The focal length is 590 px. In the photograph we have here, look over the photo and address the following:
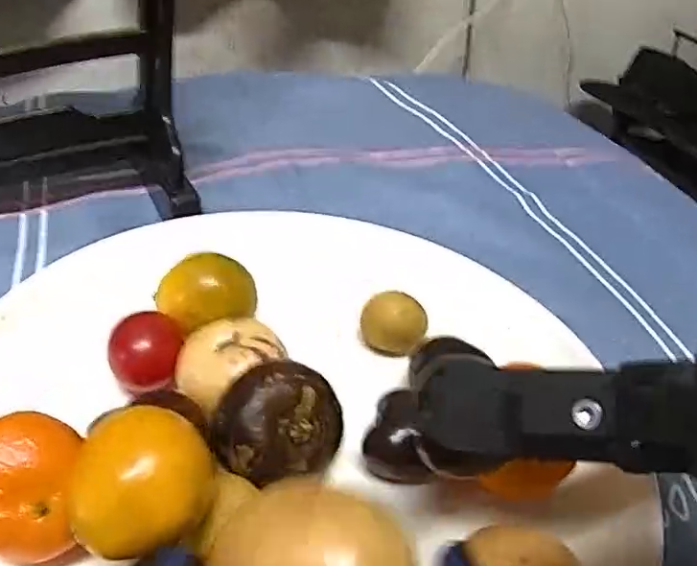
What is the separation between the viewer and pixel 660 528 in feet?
0.512

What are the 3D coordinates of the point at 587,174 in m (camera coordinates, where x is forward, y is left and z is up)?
(0.444, -0.190, 0.094)

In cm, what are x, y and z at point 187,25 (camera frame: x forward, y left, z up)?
(90.4, 25.7, 44.5)

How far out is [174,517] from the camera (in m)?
0.131

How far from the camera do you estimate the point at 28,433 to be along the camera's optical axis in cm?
14.1

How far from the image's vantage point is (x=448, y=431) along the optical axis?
0.125 metres

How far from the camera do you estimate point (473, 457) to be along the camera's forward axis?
5.22 inches

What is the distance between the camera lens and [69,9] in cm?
80.0

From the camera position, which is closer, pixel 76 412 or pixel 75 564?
pixel 75 564

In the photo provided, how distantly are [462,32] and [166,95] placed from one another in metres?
0.906

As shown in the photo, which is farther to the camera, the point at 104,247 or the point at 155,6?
the point at 155,6

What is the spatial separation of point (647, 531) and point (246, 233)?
0.208 metres

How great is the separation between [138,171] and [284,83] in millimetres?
197

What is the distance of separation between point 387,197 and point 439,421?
0.250 meters

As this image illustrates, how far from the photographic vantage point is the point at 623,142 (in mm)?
1143

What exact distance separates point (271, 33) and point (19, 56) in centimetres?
75.7

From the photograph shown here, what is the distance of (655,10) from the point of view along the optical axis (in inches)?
47.27

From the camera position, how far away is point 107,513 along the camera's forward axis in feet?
0.409

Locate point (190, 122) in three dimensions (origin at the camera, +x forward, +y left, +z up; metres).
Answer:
(0.437, 0.119, 0.128)

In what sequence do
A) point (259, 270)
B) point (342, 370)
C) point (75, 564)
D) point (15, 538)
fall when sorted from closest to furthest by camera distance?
point (15, 538)
point (75, 564)
point (342, 370)
point (259, 270)

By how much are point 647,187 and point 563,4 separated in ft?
2.894

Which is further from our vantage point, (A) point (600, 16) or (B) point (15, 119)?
(A) point (600, 16)

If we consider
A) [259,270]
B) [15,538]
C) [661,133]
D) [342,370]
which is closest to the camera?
[15,538]
